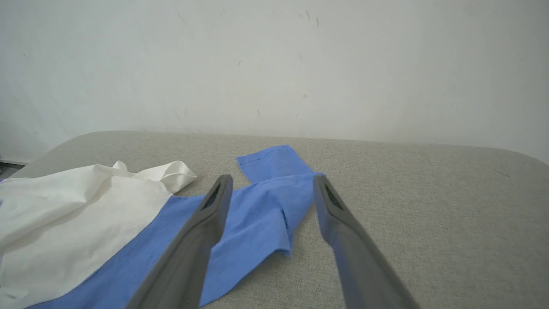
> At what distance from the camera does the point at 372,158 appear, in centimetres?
35.9cm
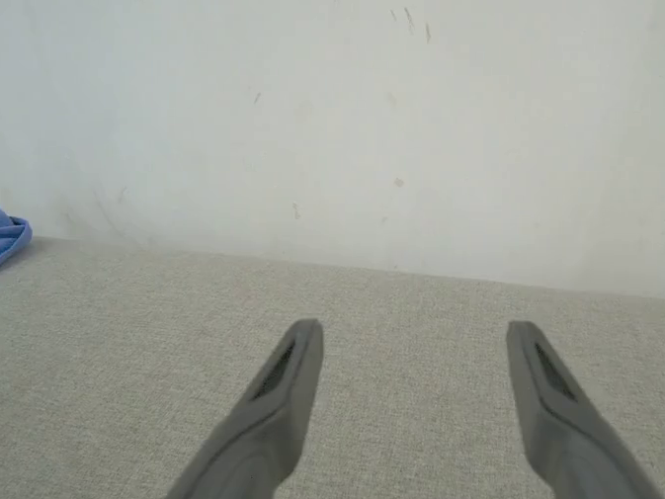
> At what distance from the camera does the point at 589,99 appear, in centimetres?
44.3cm
